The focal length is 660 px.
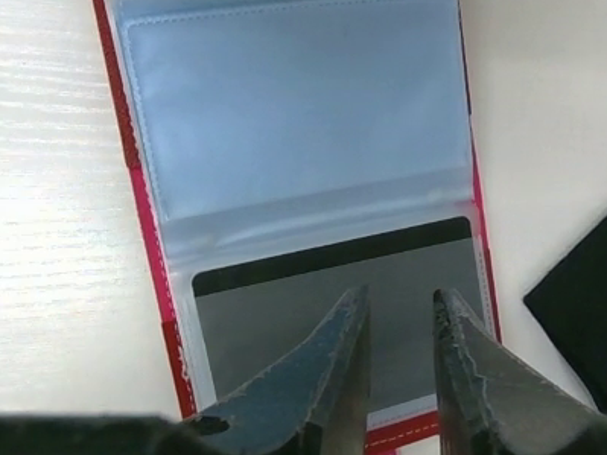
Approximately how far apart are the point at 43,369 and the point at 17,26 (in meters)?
0.091

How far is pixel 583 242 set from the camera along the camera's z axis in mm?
217

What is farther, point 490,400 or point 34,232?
point 34,232

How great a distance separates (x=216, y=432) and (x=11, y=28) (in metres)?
0.146

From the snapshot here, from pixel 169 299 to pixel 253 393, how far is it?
10.9 cm

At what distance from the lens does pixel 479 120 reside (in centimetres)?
20.9

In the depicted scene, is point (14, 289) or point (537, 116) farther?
point (537, 116)

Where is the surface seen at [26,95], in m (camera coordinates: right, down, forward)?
(-0.071, -0.035, 0.185)

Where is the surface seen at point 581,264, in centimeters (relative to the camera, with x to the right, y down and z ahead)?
(9.7, 1.3, 21.6)

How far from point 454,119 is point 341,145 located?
1.44 inches

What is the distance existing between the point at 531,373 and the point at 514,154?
5.35 inches

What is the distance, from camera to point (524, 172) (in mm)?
214

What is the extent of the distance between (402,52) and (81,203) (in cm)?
9.9

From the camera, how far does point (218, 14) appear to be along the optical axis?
0.595ft

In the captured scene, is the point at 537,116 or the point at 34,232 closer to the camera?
the point at 34,232

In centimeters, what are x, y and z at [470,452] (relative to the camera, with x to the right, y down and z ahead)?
(1.8, 2.4, 6.7)

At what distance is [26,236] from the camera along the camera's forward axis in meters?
0.189

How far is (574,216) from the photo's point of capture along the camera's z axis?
0.219 m

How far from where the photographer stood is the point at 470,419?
7.5 centimetres

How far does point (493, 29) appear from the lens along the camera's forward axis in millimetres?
207

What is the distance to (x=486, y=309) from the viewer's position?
0.676 ft

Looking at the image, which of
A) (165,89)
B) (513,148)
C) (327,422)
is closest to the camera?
(327,422)

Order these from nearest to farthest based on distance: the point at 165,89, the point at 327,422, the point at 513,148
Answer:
the point at 327,422 < the point at 165,89 < the point at 513,148
